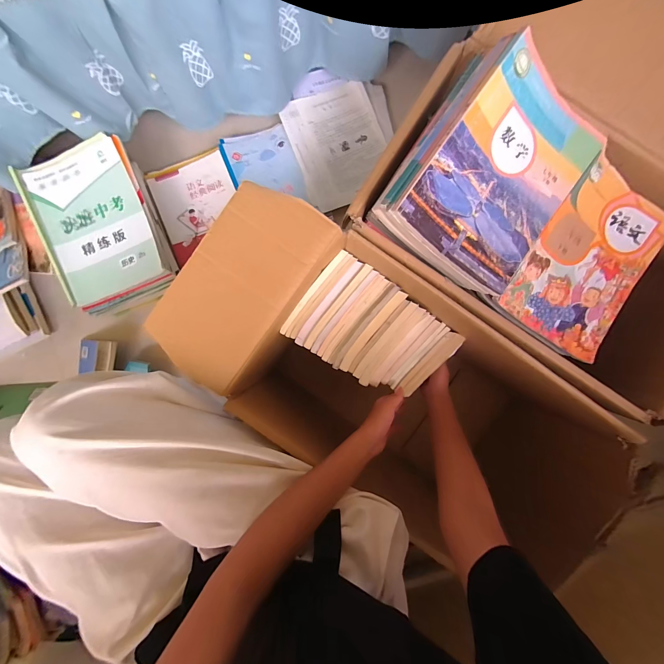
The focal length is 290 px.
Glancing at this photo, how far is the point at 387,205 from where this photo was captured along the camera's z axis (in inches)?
14.46

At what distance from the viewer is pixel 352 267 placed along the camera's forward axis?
470 mm

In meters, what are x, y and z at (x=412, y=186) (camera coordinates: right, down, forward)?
(0.099, -0.180, 0.352)

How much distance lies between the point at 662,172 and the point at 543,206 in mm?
254

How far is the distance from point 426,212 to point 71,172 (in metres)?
0.705

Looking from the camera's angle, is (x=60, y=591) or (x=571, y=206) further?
(x=571, y=206)

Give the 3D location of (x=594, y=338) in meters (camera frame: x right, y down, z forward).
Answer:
(0.403, 0.010, 0.440)

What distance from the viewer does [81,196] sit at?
58.2cm

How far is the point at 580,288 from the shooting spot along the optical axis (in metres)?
0.443

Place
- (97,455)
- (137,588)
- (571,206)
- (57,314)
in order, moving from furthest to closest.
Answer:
(57,314)
(571,206)
(137,588)
(97,455)

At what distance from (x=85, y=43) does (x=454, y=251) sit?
660 millimetres

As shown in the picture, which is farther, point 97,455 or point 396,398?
point 396,398

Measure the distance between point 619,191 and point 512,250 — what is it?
21.8 centimetres

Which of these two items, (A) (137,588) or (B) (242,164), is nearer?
(A) (137,588)

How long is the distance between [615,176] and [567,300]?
19.3cm

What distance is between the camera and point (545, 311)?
438 mm

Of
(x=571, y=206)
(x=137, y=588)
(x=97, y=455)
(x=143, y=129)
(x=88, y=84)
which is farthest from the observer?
(x=143, y=129)

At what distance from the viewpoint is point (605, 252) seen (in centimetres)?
44.3

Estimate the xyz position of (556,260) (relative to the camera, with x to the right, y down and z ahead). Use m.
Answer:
(0.342, -0.109, 0.436)

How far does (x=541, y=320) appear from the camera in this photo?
43.9 cm

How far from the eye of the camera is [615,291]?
1.461 ft

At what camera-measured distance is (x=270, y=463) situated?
1.205 feet

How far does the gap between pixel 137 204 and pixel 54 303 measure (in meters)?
0.399
